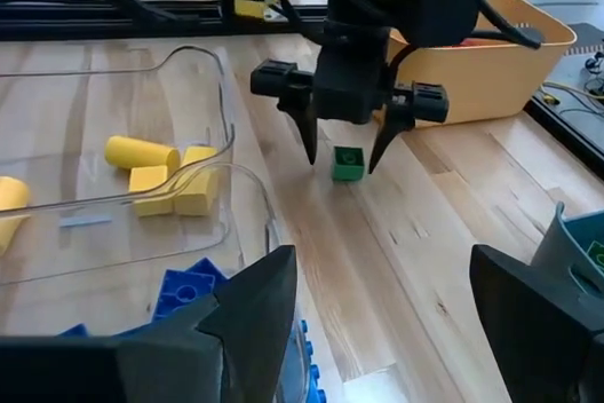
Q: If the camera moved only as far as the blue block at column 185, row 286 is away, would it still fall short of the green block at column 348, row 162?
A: Yes
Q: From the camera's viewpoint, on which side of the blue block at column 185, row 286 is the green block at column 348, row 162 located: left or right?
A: Right
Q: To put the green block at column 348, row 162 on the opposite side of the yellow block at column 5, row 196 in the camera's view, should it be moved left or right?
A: Left
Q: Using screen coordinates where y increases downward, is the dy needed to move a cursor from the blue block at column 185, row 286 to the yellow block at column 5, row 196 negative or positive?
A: Negative
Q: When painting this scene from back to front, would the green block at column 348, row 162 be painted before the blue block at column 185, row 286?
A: Yes
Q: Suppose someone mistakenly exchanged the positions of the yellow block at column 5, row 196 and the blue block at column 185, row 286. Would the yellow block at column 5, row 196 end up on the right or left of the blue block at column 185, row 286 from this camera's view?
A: Right
